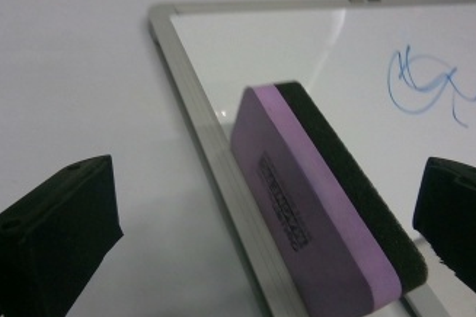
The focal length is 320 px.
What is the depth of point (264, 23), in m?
0.28
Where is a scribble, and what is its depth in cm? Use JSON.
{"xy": [430, 89], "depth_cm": 27.0}
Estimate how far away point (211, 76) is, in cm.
23.1
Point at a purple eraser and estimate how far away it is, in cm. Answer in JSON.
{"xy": [339, 266], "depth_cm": 11.9}
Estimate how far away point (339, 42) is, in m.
0.29
